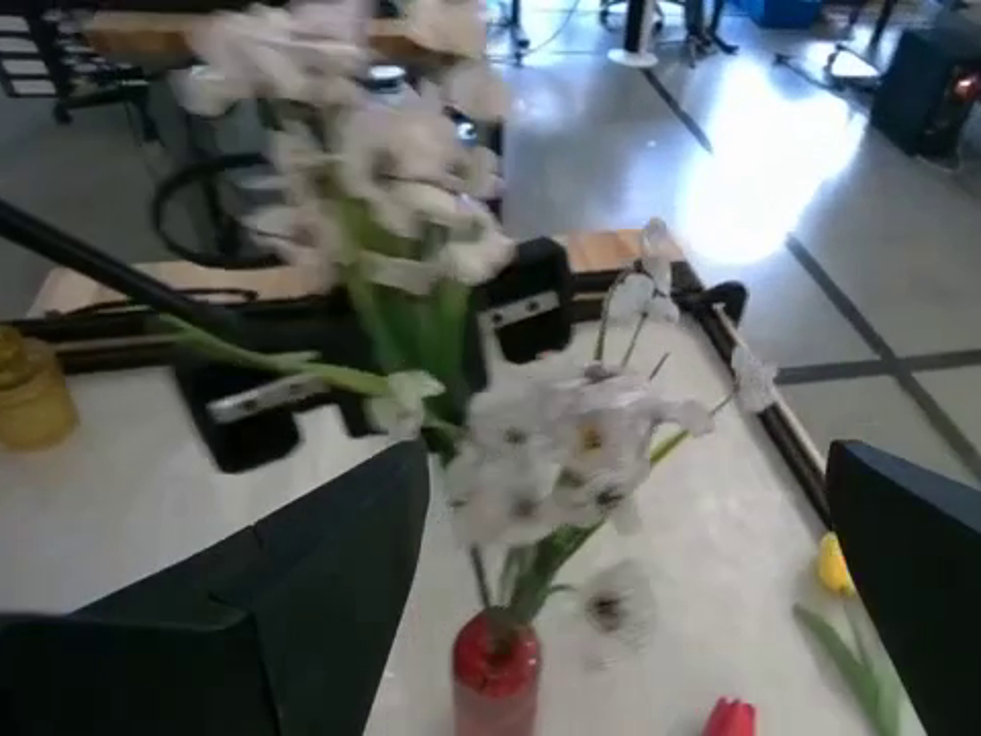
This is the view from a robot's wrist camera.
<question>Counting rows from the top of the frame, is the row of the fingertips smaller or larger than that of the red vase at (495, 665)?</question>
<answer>Smaller</answer>
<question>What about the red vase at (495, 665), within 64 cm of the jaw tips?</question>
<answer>Yes</answer>
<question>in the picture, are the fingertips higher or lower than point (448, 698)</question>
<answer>Higher</answer>
